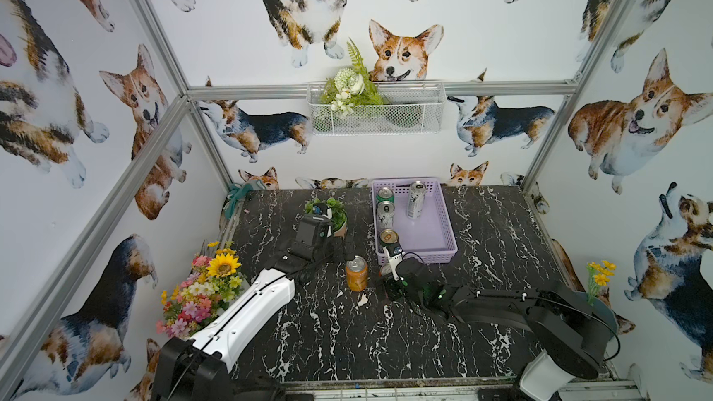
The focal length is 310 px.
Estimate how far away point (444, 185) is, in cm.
128.0
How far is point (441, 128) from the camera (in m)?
0.960
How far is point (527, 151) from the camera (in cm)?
115.4
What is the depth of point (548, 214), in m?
1.172
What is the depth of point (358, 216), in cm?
116.0
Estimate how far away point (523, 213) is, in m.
1.169
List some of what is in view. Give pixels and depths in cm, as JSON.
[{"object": "green soda can", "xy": [385, 193], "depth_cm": 107.4}]
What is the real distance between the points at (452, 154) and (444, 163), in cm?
5.1
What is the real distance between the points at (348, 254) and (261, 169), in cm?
63.1
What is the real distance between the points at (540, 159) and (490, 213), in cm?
26.8
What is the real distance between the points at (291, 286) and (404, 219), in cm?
66.1
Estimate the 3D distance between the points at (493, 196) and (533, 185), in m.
0.176
